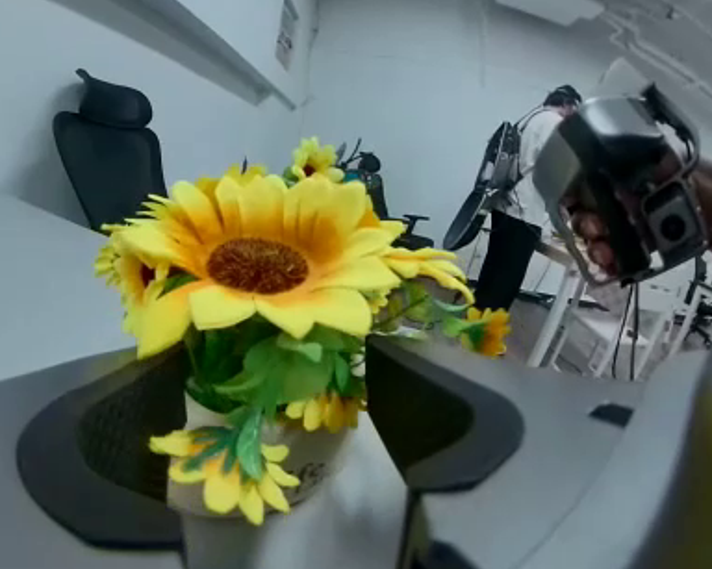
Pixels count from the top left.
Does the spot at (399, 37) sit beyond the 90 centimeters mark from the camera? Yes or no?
yes

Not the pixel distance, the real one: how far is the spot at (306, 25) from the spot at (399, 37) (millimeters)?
854

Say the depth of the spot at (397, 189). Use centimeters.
249.6

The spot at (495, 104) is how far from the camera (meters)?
2.184

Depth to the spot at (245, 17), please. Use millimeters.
929

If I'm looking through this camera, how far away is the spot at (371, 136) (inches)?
90.7

